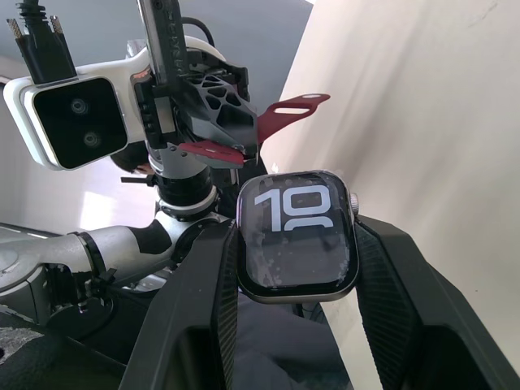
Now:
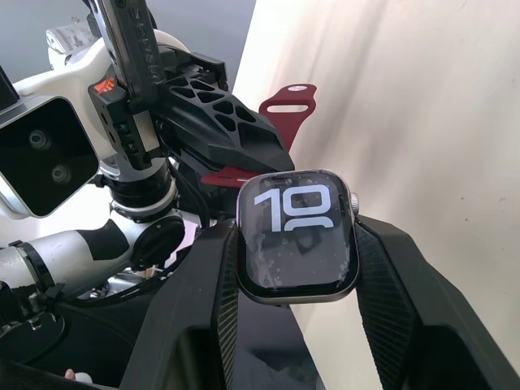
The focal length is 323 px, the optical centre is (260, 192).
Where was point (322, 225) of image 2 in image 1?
moved
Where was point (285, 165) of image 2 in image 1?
moved
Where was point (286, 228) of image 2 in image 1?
moved
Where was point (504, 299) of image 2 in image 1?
out of view
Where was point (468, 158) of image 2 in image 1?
out of view
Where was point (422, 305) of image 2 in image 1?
on the gripper
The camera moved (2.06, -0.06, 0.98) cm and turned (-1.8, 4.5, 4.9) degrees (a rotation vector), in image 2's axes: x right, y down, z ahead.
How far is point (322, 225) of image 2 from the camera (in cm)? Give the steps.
Same point in image 1: it moved, so can't triangulate
Depth ≈ 9.2 cm
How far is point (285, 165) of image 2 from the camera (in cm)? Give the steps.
Same point in image 1: it moved, so can't triangulate
Depth ≈ 12.7 cm
